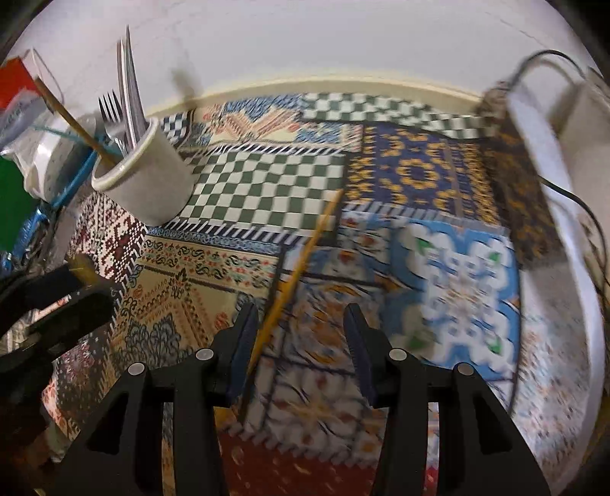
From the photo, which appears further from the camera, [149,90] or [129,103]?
[149,90]

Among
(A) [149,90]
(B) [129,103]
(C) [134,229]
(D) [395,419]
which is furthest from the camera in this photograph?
(A) [149,90]

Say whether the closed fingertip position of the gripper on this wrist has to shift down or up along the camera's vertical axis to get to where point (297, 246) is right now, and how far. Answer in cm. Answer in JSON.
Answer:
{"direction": "up", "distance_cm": 4.1}

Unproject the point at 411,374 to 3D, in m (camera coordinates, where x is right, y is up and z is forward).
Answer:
(0.038, -0.040, 0.064)

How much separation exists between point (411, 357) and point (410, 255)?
0.116 metres

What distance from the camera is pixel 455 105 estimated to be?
0.683ft

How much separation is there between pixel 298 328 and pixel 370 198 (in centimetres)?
12.7

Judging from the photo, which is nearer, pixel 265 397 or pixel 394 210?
pixel 265 397

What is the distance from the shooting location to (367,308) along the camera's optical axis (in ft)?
0.537

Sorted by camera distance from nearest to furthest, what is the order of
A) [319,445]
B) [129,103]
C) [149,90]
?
[319,445], [129,103], [149,90]

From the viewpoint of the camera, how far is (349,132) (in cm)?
24.1

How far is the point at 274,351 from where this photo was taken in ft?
0.535

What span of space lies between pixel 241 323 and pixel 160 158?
0.177 meters

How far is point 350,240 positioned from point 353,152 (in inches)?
4.10

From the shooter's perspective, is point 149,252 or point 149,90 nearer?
point 149,252

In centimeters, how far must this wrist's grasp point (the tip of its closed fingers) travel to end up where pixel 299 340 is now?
4.4

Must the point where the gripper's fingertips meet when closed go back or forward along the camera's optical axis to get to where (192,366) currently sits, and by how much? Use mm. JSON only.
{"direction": "back", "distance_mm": 60}

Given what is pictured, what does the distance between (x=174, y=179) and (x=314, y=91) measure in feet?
0.663

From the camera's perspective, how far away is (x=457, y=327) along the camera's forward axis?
0.470 feet

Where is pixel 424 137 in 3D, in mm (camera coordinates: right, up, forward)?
(148, 133, 222)

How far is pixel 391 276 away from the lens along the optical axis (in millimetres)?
168

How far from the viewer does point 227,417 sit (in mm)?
145

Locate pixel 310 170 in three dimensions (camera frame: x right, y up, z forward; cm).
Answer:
(1.2, 8.1, 22.5)

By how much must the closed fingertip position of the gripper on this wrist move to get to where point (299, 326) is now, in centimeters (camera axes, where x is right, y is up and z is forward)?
(0.0, -1.8, 3.8)

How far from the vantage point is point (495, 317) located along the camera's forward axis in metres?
0.138

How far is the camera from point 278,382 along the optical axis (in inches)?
6.01

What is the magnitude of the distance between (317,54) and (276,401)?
0.358 metres
